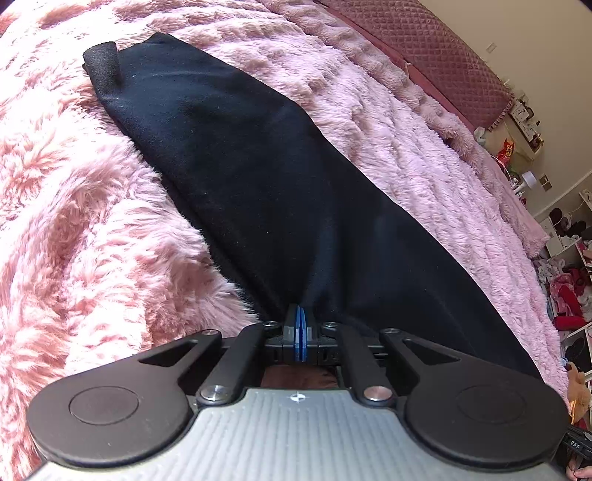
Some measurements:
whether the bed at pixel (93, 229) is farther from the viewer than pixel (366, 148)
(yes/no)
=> No.
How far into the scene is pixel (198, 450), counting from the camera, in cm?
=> 4.1 cm.
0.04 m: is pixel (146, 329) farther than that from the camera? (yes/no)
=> Yes.
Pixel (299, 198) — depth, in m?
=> 0.169 m.
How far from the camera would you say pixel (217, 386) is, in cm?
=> 6.3 cm.
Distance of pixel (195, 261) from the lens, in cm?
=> 11.4 cm.
